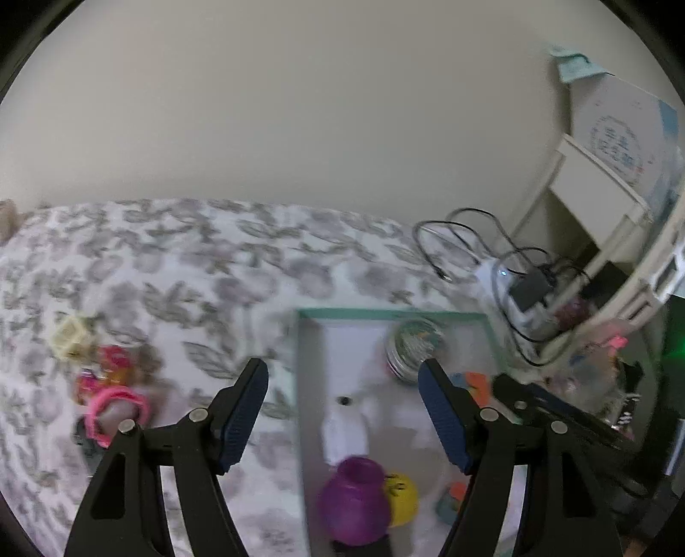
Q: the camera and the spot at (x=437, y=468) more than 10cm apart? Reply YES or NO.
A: YES
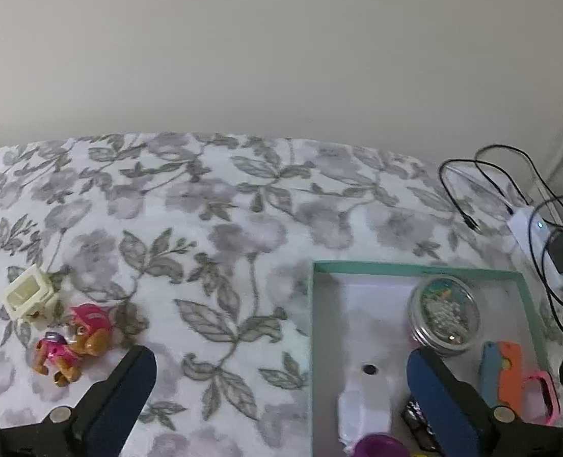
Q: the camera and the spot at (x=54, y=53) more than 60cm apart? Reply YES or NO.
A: NO
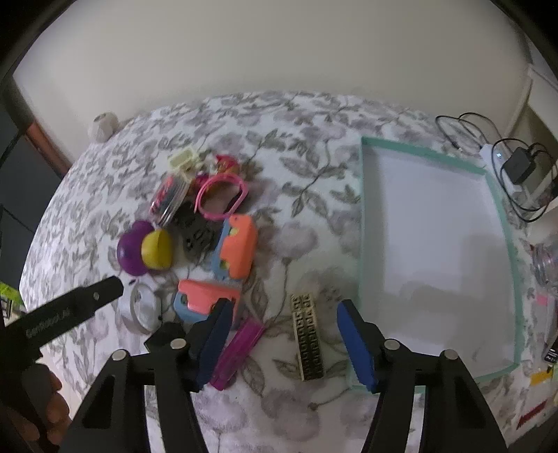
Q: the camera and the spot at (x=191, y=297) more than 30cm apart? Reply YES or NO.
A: NO
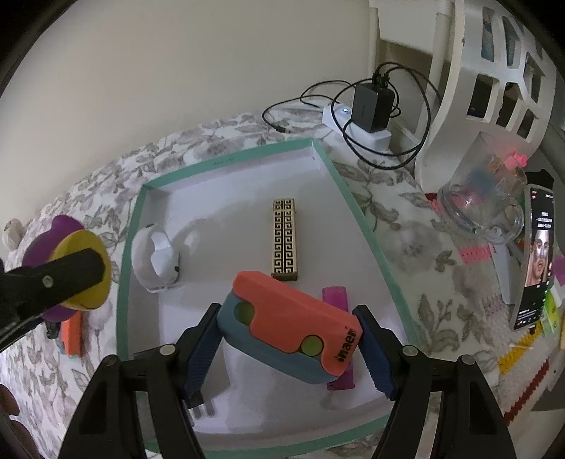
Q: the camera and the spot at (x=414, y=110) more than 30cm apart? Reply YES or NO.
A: YES
